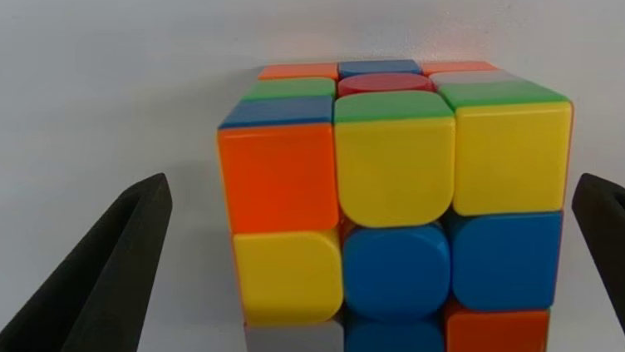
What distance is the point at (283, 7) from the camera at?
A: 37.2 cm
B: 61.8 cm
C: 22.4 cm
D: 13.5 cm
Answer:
D
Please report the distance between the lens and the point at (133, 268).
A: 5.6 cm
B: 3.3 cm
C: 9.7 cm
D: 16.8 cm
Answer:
C
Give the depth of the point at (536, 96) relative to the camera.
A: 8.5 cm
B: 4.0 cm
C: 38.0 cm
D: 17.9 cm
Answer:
A
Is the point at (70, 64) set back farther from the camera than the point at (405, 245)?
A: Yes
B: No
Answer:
A
